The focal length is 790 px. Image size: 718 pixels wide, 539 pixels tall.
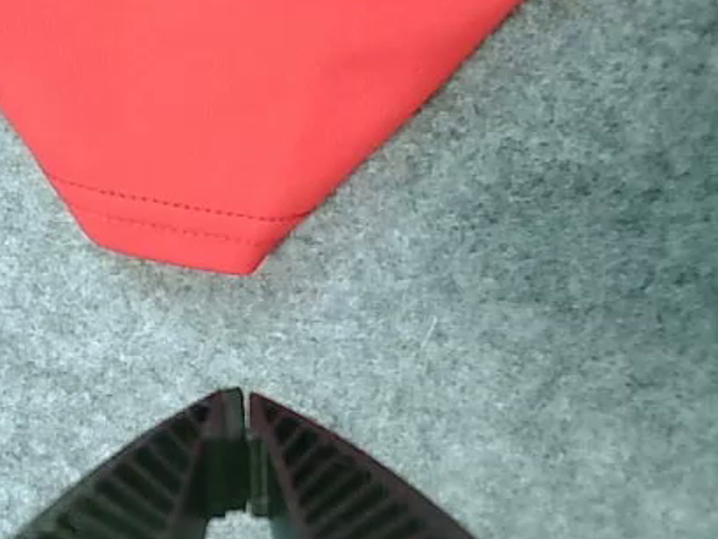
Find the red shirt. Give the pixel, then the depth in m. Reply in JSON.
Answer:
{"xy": [245, 27], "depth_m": 0.171}

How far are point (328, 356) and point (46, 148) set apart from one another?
8.4 centimetres

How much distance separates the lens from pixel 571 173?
184 millimetres

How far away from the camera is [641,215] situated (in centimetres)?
18.3

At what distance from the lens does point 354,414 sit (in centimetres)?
19.9

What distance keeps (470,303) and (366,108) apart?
5.3 cm

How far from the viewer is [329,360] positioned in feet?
0.650

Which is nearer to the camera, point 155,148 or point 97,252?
point 155,148

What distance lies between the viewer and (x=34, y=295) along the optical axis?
0.207 metres

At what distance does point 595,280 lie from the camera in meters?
0.187

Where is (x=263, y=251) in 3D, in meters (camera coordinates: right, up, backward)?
(-0.022, 0.004, -0.183)

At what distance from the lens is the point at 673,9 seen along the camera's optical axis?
17.6cm

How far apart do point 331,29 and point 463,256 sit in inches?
2.37

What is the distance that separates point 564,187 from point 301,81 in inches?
2.51

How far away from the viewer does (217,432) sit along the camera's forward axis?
11.8cm

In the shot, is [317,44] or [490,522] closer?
[317,44]

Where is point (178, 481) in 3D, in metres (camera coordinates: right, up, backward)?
(-0.024, -0.029, -0.105)
